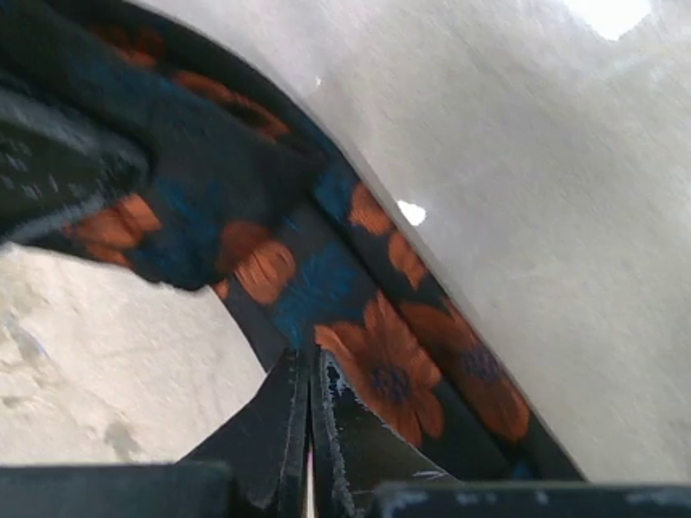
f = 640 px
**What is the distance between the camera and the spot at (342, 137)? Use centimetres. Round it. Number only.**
18

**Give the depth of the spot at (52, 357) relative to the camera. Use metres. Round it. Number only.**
0.24

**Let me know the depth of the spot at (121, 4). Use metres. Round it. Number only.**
0.13

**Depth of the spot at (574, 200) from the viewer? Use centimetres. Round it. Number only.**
16

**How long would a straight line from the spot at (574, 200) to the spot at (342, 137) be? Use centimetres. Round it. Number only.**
6

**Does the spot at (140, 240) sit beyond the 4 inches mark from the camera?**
yes

